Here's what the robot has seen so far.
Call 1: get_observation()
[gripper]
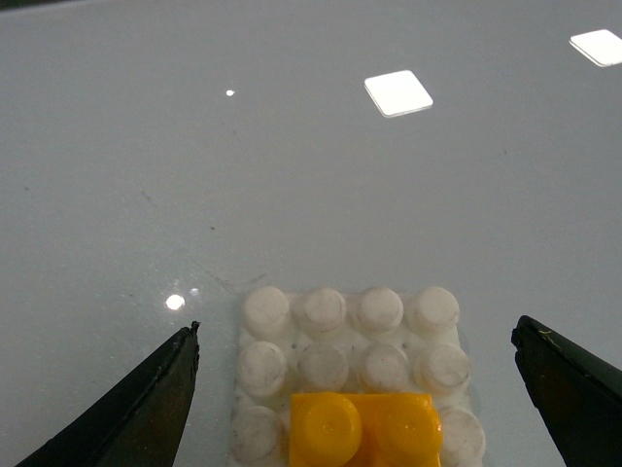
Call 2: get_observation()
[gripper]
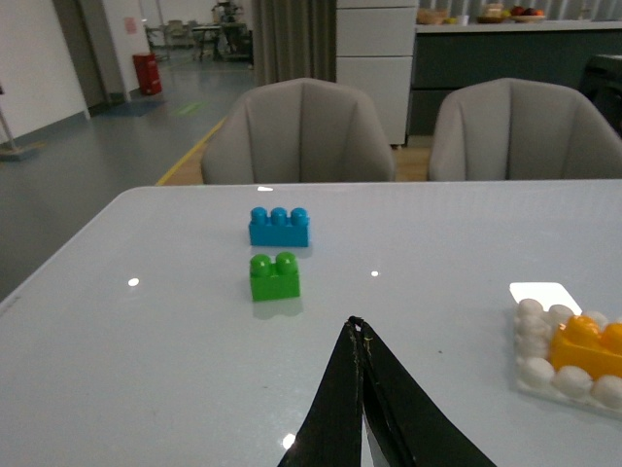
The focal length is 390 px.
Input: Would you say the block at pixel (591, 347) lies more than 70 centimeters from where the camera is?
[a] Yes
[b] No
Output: [b] No
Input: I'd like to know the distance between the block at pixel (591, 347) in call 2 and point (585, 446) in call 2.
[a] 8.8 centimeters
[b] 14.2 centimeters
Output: [a] 8.8 centimeters
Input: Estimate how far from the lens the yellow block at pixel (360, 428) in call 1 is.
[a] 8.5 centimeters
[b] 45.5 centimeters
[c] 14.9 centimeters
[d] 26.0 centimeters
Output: [c] 14.9 centimeters
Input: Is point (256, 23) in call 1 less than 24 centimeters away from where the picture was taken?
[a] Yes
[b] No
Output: [b] No
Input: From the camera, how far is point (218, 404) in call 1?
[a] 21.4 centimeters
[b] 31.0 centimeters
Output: [a] 21.4 centimeters
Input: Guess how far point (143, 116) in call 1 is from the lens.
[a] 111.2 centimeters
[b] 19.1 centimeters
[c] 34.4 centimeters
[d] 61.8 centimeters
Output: [c] 34.4 centimeters
